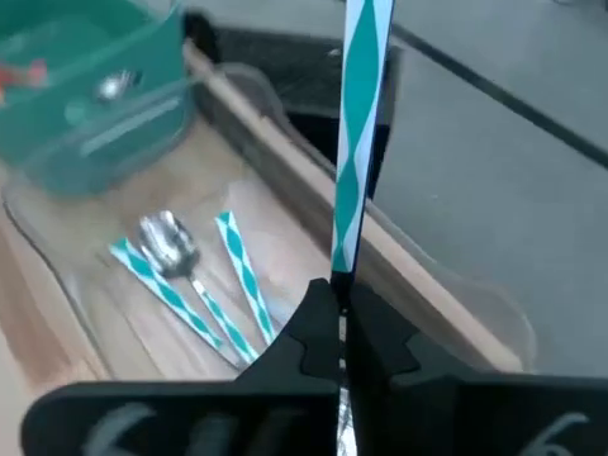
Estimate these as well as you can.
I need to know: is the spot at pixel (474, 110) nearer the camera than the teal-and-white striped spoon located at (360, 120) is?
no
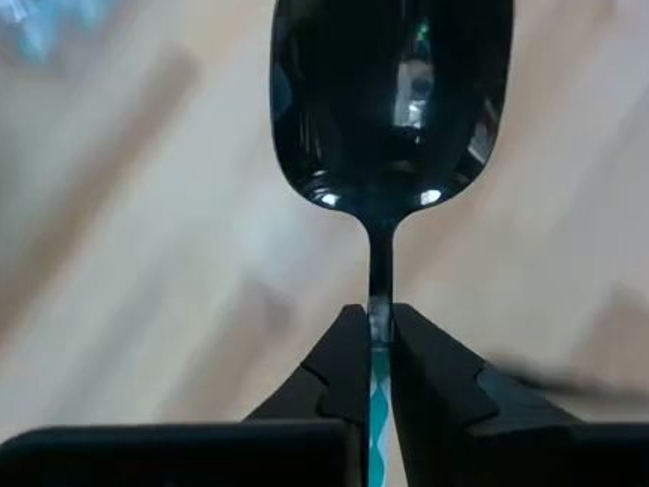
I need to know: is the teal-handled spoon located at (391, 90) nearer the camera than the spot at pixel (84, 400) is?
yes
